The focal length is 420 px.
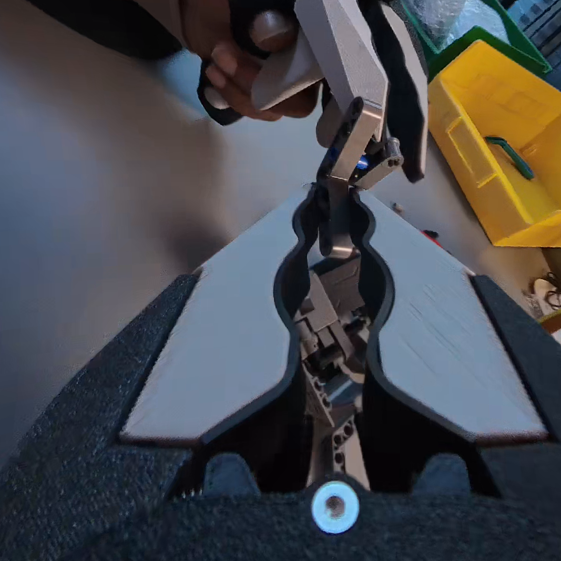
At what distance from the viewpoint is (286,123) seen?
326 millimetres

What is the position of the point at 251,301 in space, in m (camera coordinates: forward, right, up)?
(0.091, -0.005, -0.003)

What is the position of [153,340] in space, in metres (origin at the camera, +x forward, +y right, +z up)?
(0.085, -0.022, -0.010)

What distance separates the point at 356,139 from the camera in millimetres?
130

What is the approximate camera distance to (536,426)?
63mm

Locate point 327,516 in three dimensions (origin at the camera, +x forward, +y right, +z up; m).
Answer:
(0.055, 0.007, -0.028)

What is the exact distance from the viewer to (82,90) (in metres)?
0.242

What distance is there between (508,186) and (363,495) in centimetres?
40.5

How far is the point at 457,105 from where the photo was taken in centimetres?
41.2

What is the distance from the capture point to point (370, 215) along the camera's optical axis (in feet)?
0.372

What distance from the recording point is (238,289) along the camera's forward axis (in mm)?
94

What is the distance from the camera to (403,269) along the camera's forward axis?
0.095 meters

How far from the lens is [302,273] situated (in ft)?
0.340
